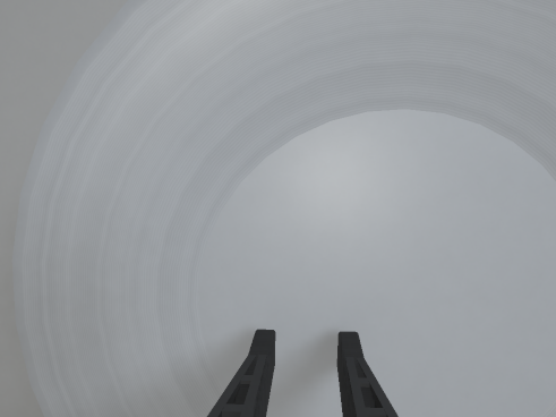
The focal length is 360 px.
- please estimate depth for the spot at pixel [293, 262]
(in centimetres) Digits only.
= 12.9
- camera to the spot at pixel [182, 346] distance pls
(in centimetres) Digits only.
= 13.7
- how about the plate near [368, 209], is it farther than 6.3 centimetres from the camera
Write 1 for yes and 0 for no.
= 1
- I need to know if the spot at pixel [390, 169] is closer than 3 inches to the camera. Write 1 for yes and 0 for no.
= 0
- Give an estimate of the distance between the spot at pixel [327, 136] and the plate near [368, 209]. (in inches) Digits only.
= 1.1
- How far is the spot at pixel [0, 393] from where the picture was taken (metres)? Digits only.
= 0.159
